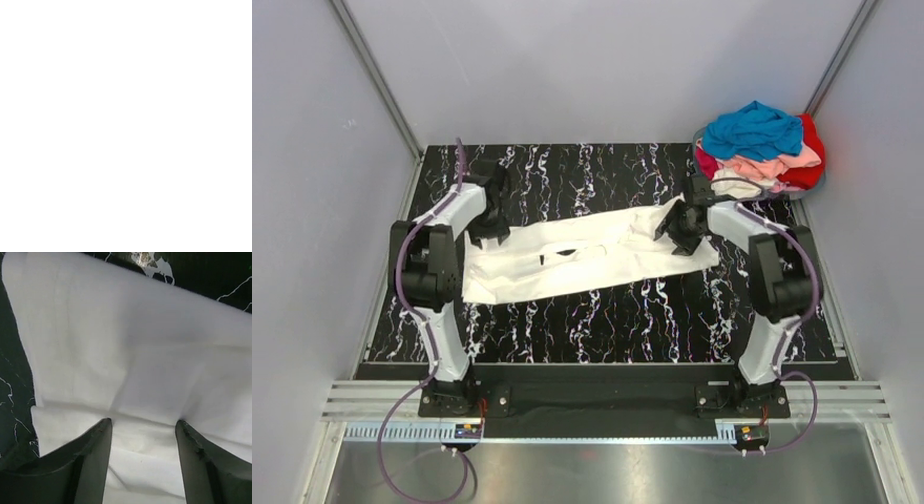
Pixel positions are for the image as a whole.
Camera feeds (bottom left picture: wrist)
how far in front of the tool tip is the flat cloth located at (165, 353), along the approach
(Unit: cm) 1.9 centimetres
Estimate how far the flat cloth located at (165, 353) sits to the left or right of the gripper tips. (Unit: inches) right 0.4 inches
